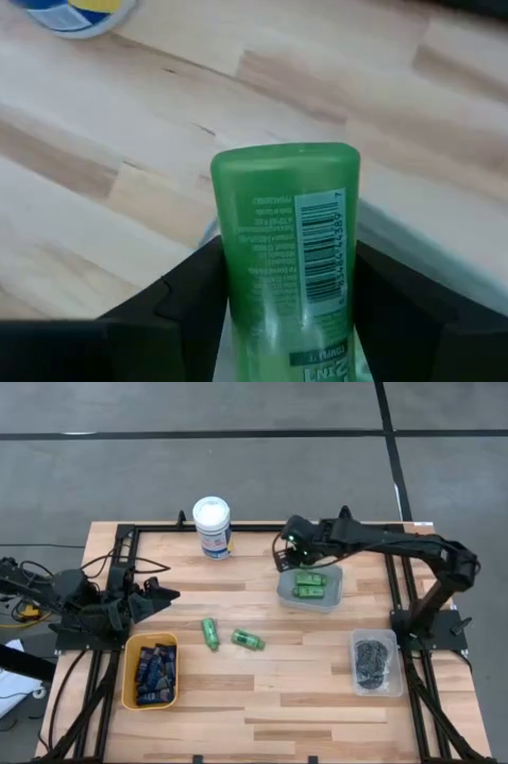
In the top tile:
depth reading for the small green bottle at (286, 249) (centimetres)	8
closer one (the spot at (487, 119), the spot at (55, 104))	spot at (487, 119)
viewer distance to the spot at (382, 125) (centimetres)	24
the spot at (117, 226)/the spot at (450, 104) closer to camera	spot at (450, 104)
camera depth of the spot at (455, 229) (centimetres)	23
